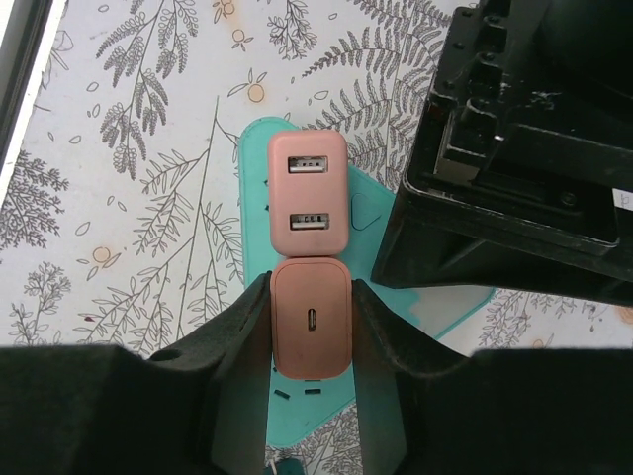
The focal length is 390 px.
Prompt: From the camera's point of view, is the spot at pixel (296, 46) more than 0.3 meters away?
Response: no

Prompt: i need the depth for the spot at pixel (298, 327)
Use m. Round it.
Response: 0.13 meters

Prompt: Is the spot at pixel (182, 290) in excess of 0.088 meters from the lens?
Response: yes

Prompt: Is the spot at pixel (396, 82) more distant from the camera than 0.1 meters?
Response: yes

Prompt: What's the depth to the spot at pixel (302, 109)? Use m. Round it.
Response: 0.20 meters

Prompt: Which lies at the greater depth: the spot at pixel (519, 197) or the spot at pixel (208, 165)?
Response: the spot at pixel (208, 165)

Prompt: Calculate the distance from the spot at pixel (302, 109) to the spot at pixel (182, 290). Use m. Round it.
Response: 0.11 meters

